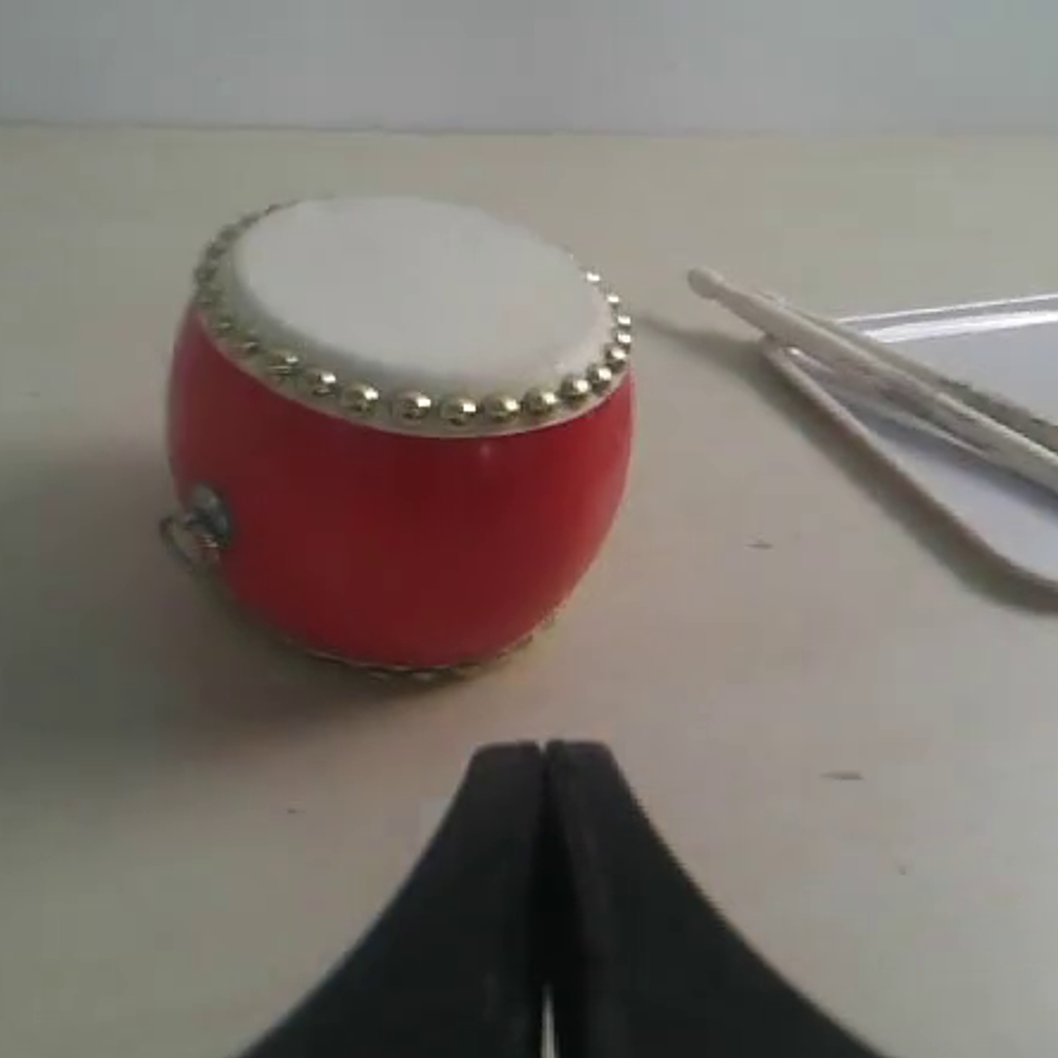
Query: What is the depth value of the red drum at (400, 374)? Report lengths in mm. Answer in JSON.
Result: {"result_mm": 287}
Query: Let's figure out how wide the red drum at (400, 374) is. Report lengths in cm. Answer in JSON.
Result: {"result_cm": 12.8}
